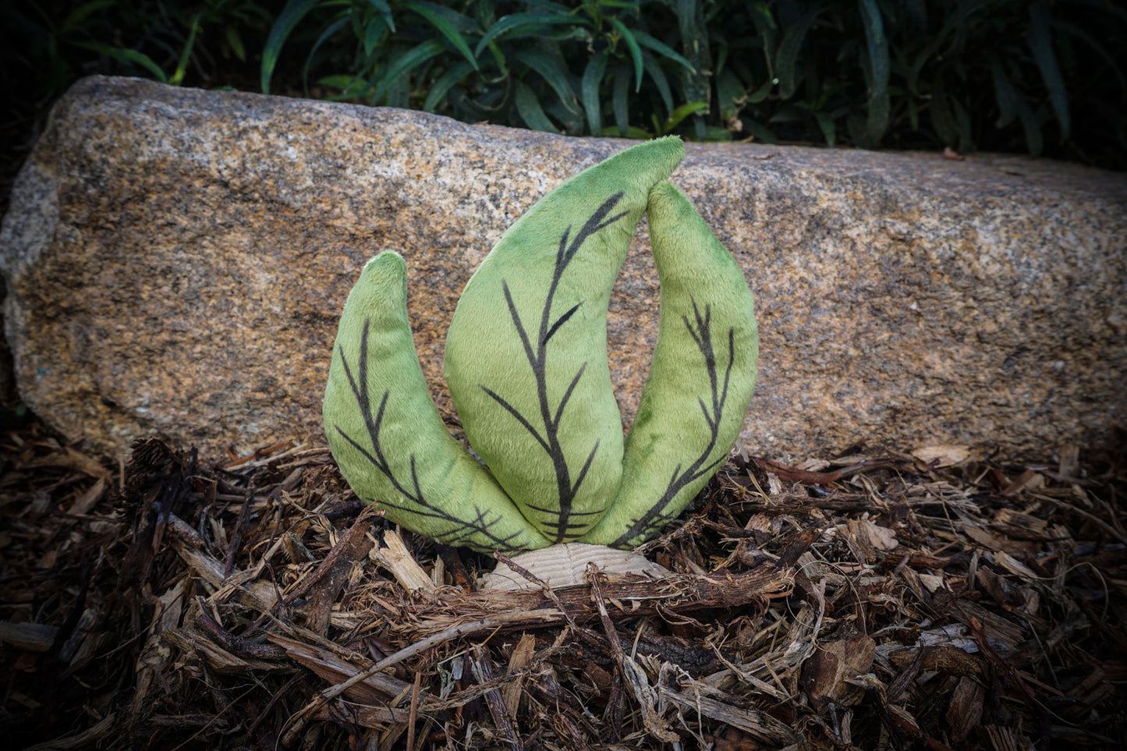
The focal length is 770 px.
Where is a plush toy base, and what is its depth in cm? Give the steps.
Pixel: (567, 568)
Edge pixels: (479, 581), (668, 569)
Size in pixels = sqrt((668 - 479)**2 + (581 - 569)**2) = 189 px
Actual size ~ 10.4 cm
Distance from the camera = focal length * actual size / size in pixels = 770 * 10.4 / 189 = 42.4 cm
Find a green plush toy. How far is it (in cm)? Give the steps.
Pixel: (550, 376)
Edge pixels: (357, 490), (736, 264)
Size in pixels = sqrt((736 - 357)**2 + (490 - 264)**2) = 441 px
Actual size ~ 22.7 cm
Distance from the camera = focal length * actual size / size in pixels = 770 * 22.7 / 441 = 39.6 cm
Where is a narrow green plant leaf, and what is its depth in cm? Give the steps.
Pixel: (521, 24)
Edge pixels: (478, 42), (572, 15)
Size in pixels = sqrt((572 - 478)**2 + (42 - 15)**2) = 98 px
Actual size ~ 8.0 cm
Distance from the camera = focal length * actual size / size in pixels = 770 * 8.0 / 98 = 62.9 cm
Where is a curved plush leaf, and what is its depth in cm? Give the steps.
Pixel: (554, 341)
Edge pixels: (526, 518), (587, 169)
Size in pixels = sqrt((587 - 526)**2 + (518 - 169)**2) = 354 px
Actual size ~ 17.6 cm
Distance from the camera = focal length * actual size / size in pixels = 770 * 17.6 / 354 = 38.3 cm
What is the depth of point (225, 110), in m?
0.553
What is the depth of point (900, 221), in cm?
57.7
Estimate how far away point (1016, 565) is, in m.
0.492
